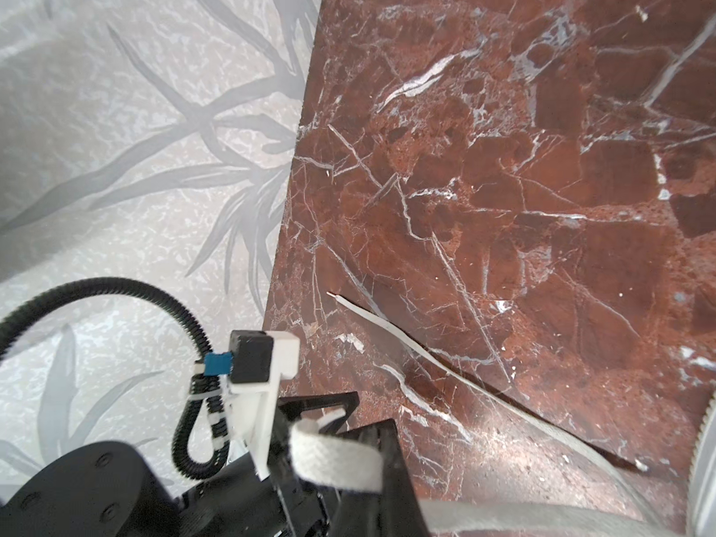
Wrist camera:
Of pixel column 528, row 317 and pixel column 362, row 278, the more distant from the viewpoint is pixel column 362, row 278.
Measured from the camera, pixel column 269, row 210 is 55.6 cm away.
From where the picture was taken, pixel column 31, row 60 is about 34.2 cm away.
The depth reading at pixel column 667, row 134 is 17.6 cm.
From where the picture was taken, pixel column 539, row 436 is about 22.2 cm away.
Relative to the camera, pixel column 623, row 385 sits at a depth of 18.7 cm.
